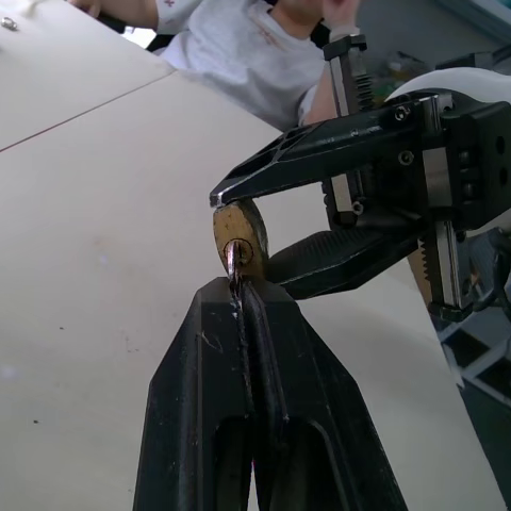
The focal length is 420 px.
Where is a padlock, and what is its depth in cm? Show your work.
Position in the image: (240, 228)
Opposite edges: (216, 246), (266, 236)
Apparent size = sqrt((266 - 216)**2 + (246 - 236)**2) = 51 px
Real size ~ 1.3 cm
Distance from the camera = focal length * real size / apparent size = 420 * 1.3 / 51 = 10.7 cm
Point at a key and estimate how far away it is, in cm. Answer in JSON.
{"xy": [233, 266], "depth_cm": 10.1}
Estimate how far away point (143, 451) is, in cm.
6.1
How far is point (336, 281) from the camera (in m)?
0.132
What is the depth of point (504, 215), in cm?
14.3
